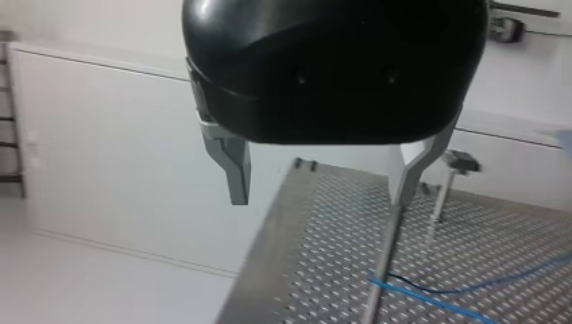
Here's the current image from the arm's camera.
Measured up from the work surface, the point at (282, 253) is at 0 cm.
